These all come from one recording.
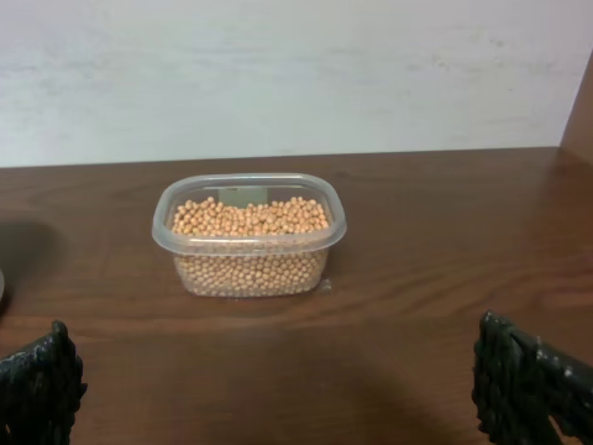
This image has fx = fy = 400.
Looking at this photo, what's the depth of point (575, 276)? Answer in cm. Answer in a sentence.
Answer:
The image puts point (575, 276) at a depth of 39.5 cm.
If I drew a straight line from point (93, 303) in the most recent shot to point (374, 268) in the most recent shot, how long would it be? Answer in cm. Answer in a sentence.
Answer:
The 3D distance between point (93, 303) in the most recent shot and point (374, 268) in the most recent shot comes to 25.9 cm.
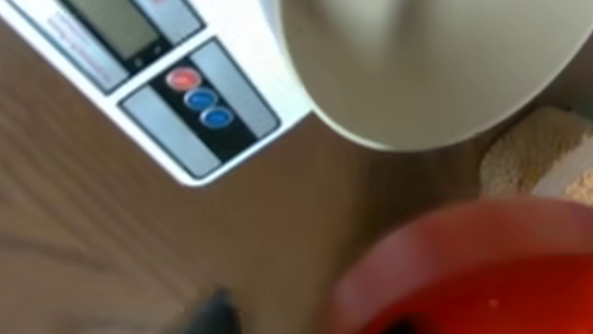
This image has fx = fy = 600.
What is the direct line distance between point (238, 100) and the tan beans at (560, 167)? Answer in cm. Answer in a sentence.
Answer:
The distance from point (238, 100) to the tan beans at (560, 167) is 21.9 cm.
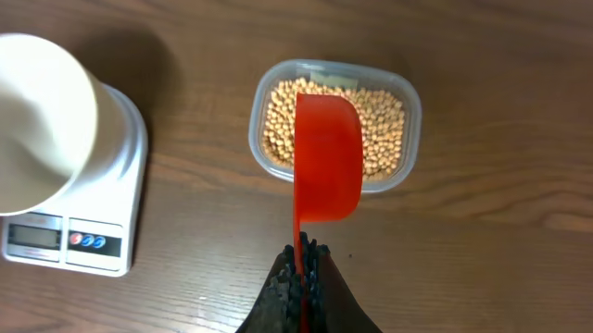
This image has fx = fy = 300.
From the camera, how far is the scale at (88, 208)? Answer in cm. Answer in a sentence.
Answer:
Relative to the camera, the scale at (88, 208) sits at a depth of 34.3 cm.
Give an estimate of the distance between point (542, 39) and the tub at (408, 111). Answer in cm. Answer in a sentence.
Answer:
Taking depth into account, point (542, 39) and the tub at (408, 111) are 22.1 cm apart.
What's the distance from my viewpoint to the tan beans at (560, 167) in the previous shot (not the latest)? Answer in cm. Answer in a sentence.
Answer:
The distance from the camera to the tan beans at (560, 167) in the previous shot (not the latest) is 38.3 cm.
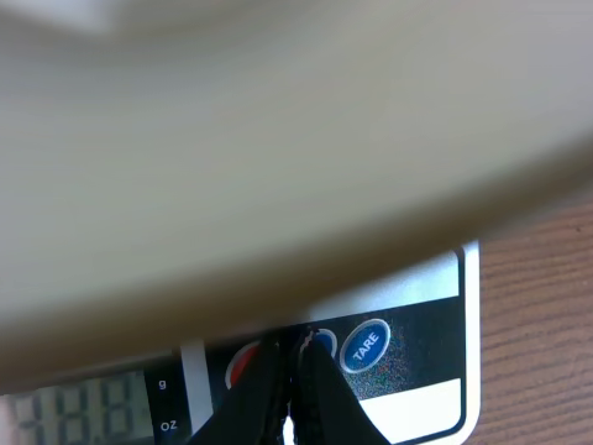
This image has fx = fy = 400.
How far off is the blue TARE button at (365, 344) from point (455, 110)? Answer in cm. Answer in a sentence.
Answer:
Point (455, 110) and the blue TARE button at (365, 344) are 7.7 cm apart.
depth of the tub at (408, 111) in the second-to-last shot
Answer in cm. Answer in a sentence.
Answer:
Measured from the camera, the tub at (408, 111) in the second-to-last shot is 29.1 cm away.
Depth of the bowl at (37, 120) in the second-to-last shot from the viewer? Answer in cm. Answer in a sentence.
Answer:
Seen from the camera, the bowl at (37, 120) in the second-to-last shot lies at a depth of 33.5 cm.
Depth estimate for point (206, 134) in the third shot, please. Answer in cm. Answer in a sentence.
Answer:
Along the camera's viewing axis, point (206, 134) in the third shot is 36.4 cm out.
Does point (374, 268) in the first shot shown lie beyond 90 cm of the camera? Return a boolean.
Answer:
False
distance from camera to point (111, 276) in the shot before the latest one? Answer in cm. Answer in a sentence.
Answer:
Seen from the camera, point (111, 276) in the shot before the latest one lies at a depth of 35.7 cm.
